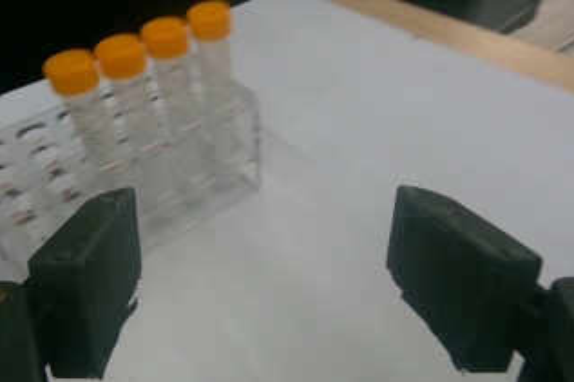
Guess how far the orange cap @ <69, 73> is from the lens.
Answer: Depth: 6.3in.
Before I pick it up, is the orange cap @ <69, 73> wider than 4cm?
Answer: no
